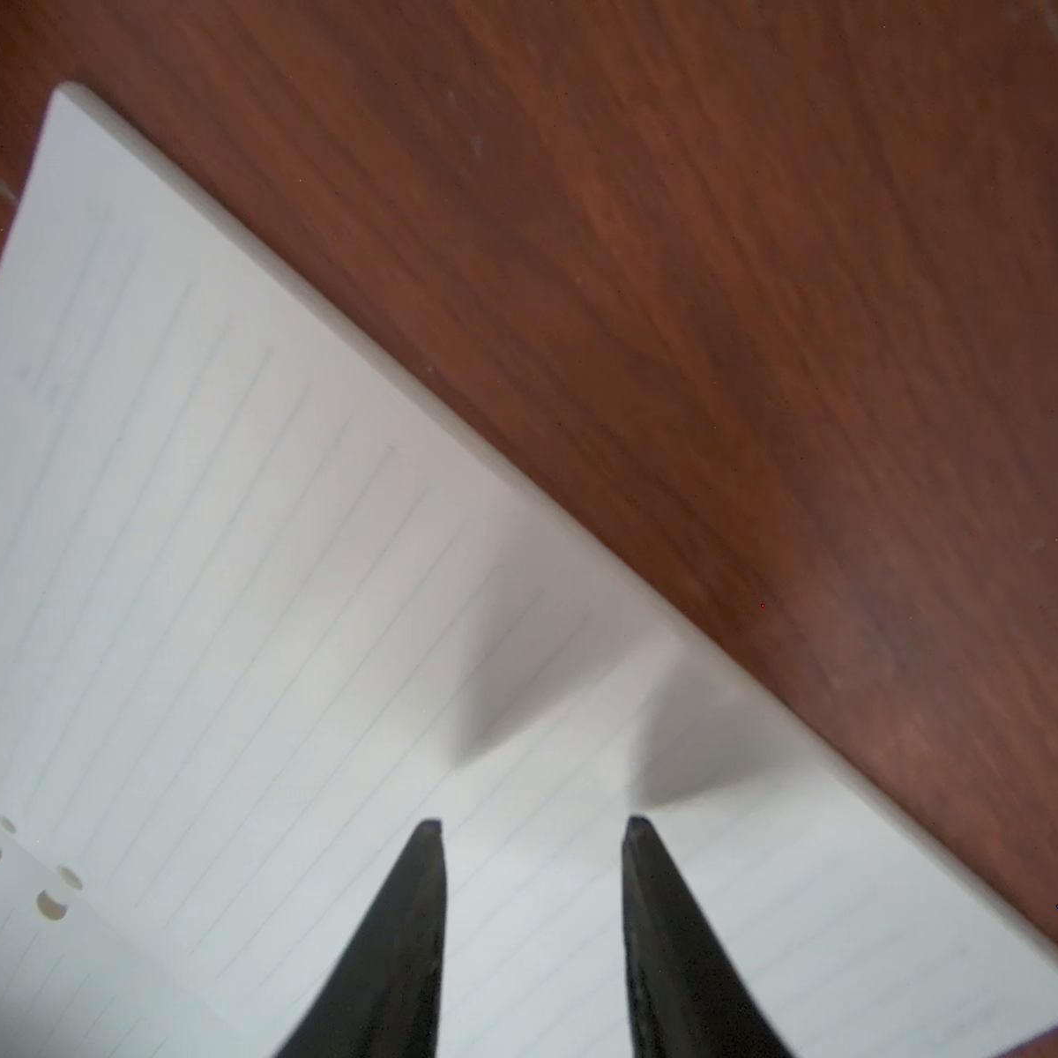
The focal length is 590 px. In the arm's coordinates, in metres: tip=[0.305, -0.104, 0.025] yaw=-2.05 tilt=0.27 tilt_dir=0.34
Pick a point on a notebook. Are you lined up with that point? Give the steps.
Notebook: at (247, 633)
Going straight down, the gripper lands at: (566, 794)
Error right in the image ≈ -0.062 m
Error up in the image ≈ 0.025 m
Image right, in the arm's axes = (cos(yaw), sin(yaw)) = (cos(-2.05), sin(-2.05)) = (-0.461, -0.887)
Image up, in the arm's axes = (-sin(yaw), cos(yaw)) = (0.887, -0.461)
Move = error right × image right + error up × image up = -0.062 × (-0.461, -0.887) + 0.025 × (0.887, -0.461) = (0.051, 0.043) m
New position = tip + move = (0.305, -0.104) + (0.051, 0.043) = (0.356, -0.061) m
Distance to move = √(0.051² + 0.043²) = 0.067 m
Lined up (within 0.02 m)? 0.067 ≥ 0.02, so no
